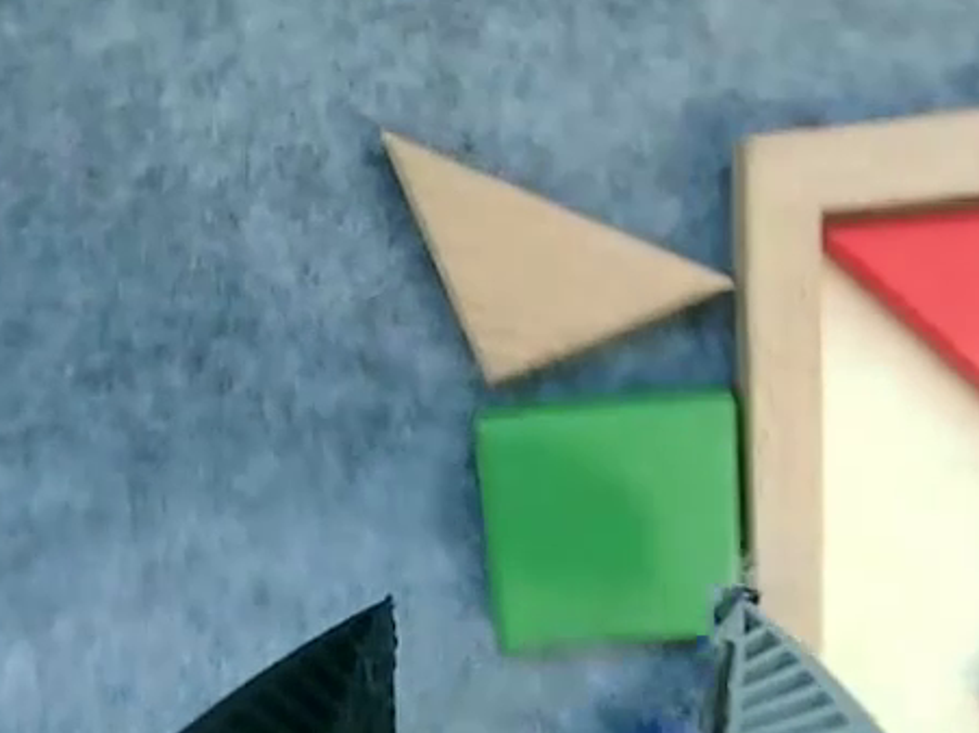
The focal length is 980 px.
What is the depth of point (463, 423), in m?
0.142
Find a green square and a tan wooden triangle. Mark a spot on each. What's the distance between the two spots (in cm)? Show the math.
Green square: pixel (611, 515), depth ≈ 13.6 cm
Tan wooden triangle: pixel (530, 274), depth ≈ 12.5 cm
Difference in the image plane ≈ 3.4 cm
Depth difference = 13.6 − 12.5 = 1.1 cm
Total distance = √(difference in the image plane² + depth difference²) = √(3.4² + 1.1²) = 3.6 cm
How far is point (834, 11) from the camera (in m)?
0.124
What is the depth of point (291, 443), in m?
0.144
